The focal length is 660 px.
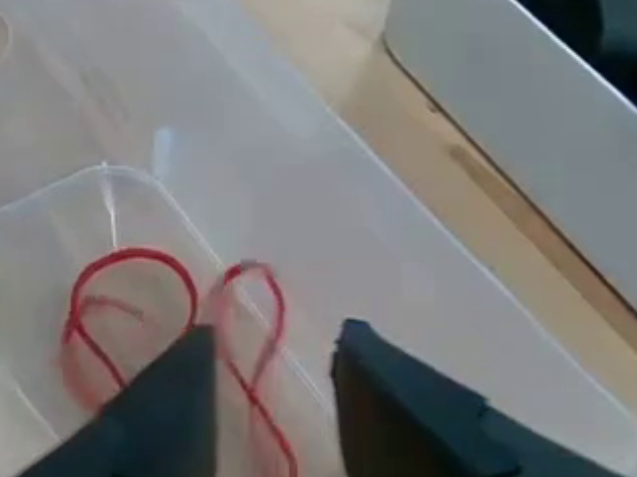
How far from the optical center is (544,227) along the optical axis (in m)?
0.237

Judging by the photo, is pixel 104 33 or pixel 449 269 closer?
pixel 449 269

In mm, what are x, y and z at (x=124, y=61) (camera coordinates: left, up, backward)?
(73, 66, -237)

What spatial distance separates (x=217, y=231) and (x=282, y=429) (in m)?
0.066

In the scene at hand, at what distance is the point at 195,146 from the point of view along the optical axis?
22.4cm

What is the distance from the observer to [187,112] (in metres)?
0.231

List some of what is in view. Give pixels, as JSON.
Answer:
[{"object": "red rubber band", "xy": [164, 324]}]

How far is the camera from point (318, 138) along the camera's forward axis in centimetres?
23.7

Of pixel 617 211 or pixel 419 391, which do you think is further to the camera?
pixel 617 211

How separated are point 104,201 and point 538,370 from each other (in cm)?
14.4

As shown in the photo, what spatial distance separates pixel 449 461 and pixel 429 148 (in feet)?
0.625

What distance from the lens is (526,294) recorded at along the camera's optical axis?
0.728 feet

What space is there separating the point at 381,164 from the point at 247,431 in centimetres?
10.7

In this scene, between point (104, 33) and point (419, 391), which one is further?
point (104, 33)

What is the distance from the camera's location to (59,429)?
0.165 metres

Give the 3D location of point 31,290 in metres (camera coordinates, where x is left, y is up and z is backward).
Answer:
(0.084, -0.015, -0.183)

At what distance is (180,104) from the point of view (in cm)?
23.2

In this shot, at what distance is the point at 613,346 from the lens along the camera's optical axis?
218mm
